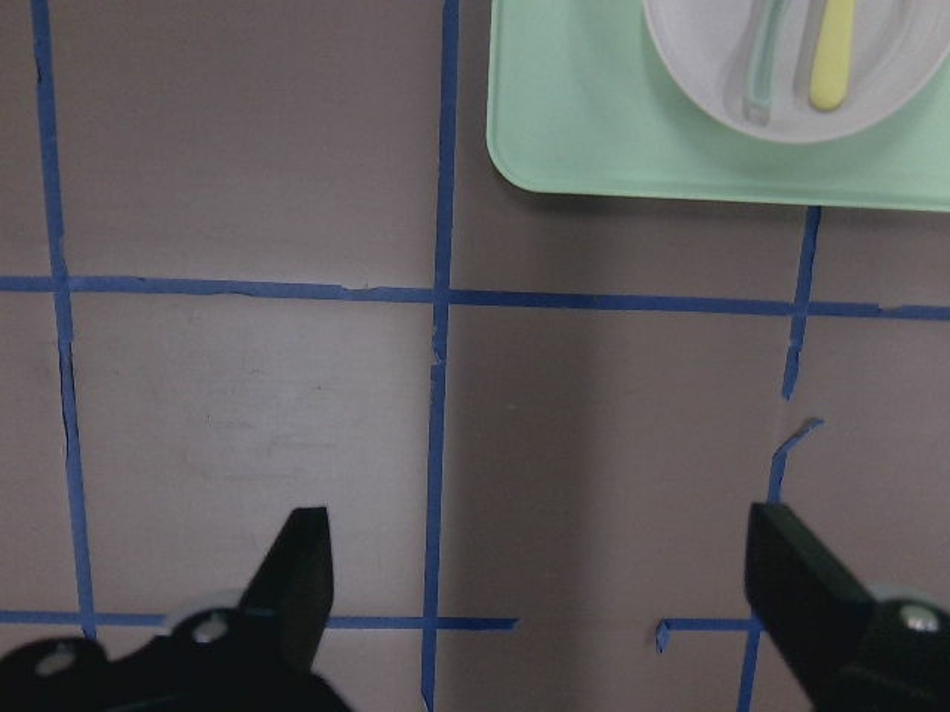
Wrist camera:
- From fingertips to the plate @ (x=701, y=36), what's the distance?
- Roughly 0.371m.
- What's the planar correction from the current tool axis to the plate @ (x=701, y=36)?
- Right 0.112m; up 0.173m.
